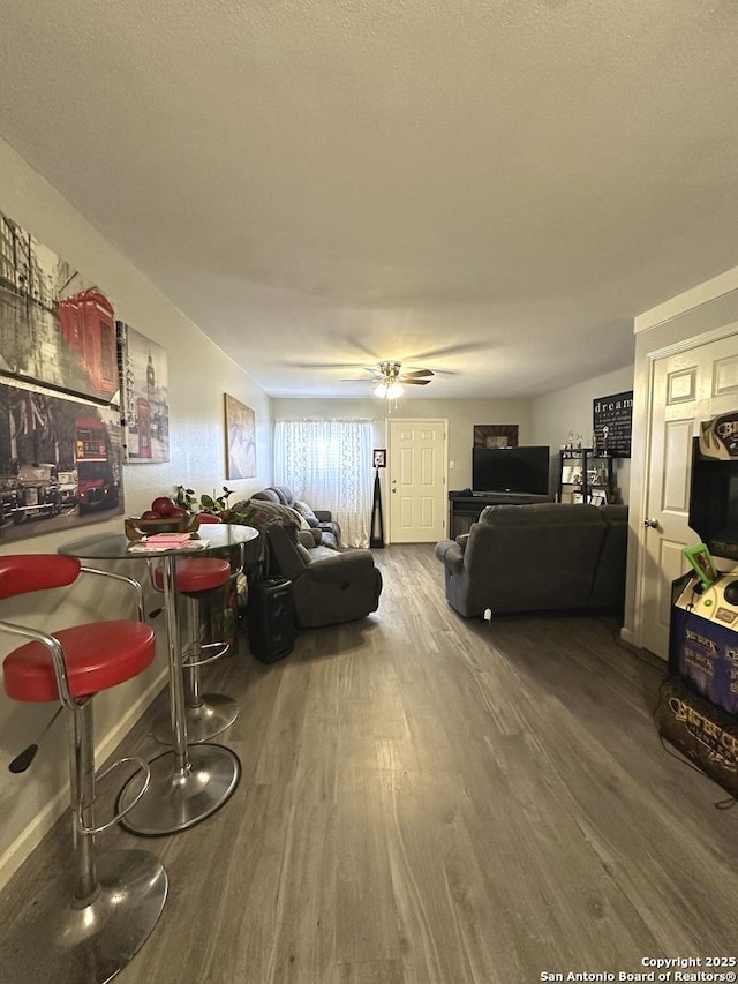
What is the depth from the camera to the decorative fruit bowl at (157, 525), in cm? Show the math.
Opposite edges: (124, 530), (198, 523)
Real size across the line of sight ≈ 29.1 cm
Size in pixels = √((198 - 124)² + (530 - 523)²) = 74 px
Focal length ≈ 380 px
Depth = focal length × real size / size in pixels = 380 × 29.1 / 74 = 149.4 cm
